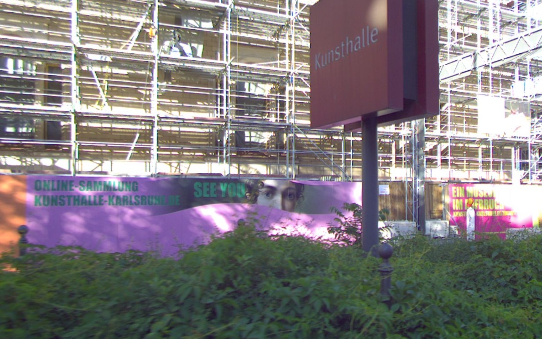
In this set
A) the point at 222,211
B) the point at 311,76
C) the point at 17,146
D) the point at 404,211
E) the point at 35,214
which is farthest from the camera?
the point at 17,146

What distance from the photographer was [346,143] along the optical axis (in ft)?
68.5

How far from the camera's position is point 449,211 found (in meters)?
14.9

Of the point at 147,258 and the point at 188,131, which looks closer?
the point at 147,258

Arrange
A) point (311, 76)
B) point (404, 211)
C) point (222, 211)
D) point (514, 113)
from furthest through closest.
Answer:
point (514, 113) > point (404, 211) > point (222, 211) > point (311, 76)

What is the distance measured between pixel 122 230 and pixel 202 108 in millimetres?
8990

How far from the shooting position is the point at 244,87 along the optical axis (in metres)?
19.9

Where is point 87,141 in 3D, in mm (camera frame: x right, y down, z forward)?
(-6741, -994, 17466)

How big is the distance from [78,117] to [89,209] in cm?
717

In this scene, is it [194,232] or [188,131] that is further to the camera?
[188,131]

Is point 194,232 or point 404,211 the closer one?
point 194,232

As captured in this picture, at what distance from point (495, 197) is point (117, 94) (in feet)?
47.5

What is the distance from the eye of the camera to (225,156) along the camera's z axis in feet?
55.8

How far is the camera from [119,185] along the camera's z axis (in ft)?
35.6

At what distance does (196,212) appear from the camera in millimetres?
11421

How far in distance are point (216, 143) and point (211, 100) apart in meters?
1.77

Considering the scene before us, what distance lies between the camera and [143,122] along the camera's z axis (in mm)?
17557

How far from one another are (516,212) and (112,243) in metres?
13.7

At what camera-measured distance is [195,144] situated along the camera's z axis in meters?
16.0

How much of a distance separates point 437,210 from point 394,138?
17.5 feet

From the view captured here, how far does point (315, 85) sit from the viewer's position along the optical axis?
517 centimetres

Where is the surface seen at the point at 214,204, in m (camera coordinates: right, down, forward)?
(-1.41, 0.85, 11.59)

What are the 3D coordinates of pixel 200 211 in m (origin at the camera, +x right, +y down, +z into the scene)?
(-1.74, 1.00, 11.44)
